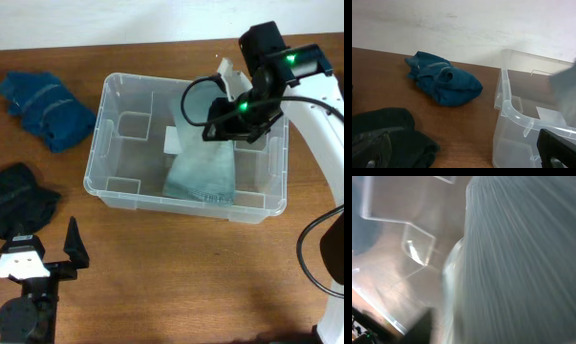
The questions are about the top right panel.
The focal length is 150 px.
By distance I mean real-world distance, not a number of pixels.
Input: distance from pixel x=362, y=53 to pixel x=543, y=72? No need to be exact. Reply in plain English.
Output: I'd say 25 inches.
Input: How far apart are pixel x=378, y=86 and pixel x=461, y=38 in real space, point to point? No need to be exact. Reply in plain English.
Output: My estimate is 13 inches.
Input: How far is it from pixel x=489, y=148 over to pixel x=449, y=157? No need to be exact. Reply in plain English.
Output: They're about 3 inches apart.
